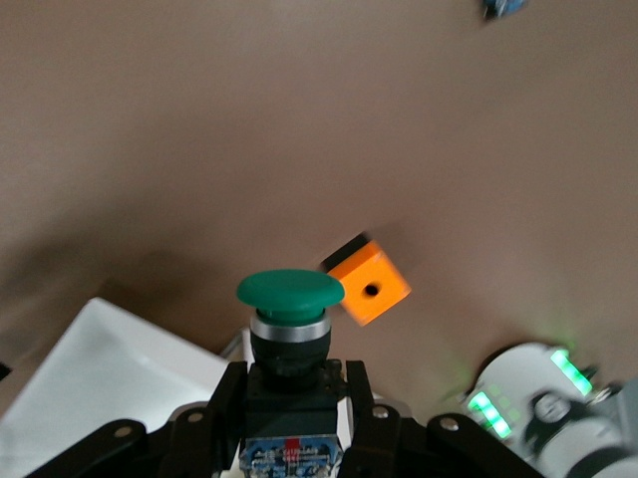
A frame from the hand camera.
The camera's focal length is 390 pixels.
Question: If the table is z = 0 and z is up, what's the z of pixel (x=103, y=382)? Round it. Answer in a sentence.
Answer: Relative to the table, the height of pixel (x=103, y=382) is 0.08 m.

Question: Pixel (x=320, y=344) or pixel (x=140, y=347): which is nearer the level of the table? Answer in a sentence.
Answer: The one that's lower is pixel (x=140, y=347).

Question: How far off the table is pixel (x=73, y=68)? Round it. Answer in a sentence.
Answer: Pixel (x=73, y=68) is 0.00 m above the table.

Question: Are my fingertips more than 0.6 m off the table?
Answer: nope

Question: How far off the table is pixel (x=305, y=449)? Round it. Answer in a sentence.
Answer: Measured up from the table, pixel (x=305, y=449) is at 0.35 m.

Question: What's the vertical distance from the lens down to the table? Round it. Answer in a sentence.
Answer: The lens's height over the table is 0.44 m.

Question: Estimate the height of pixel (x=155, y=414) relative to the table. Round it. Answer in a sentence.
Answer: Measured up from the table, pixel (x=155, y=414) is at 0.08 m.

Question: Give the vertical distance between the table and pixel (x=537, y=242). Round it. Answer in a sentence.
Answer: Measured up from the table, pixel (x=537, y=242) is at 0.00 m.

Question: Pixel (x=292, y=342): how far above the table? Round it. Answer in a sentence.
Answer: Relative to the table, the height of pixel (x=292, y=342) is 0.34 m.

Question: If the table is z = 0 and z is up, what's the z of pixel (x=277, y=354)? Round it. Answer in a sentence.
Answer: Pixel (x=277, y=354) is 0.34 m above the table.

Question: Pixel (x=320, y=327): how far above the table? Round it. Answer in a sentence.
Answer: Measured up from the table, pixel (x=320, y=327) is at 0.34 m.

